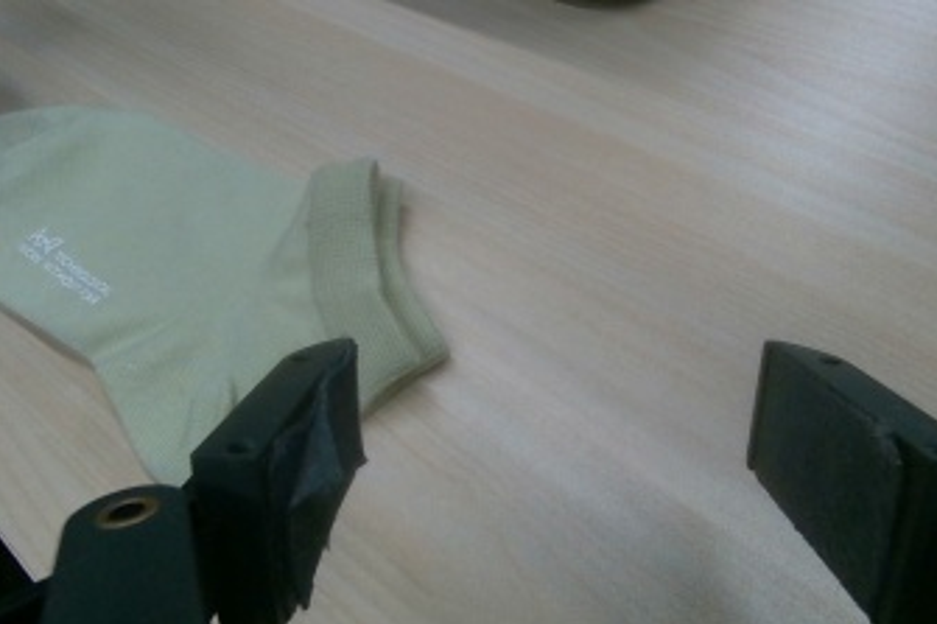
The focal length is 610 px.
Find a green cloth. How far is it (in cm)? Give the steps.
Location: (188, 267)
Opposite edges: (30, 321), (392, 181)
Size in the image = √((392 - 30)² + (321 - 181)²) = 388 px
Actual size ≈ 11.8 cm
Distance = focal length · actual size / size in the image = 610 · 11.8 / 388 = 18.6 cm
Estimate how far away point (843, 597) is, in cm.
12.0
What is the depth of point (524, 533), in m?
0.133
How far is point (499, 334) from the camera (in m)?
0.162
